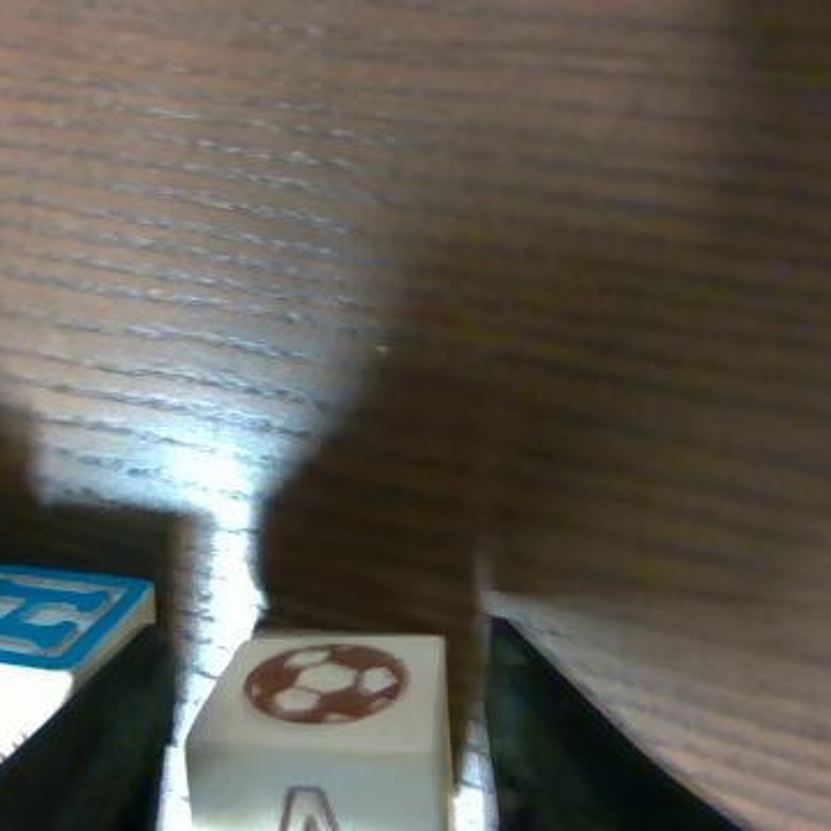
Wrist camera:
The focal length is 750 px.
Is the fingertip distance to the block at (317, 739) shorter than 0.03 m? yes
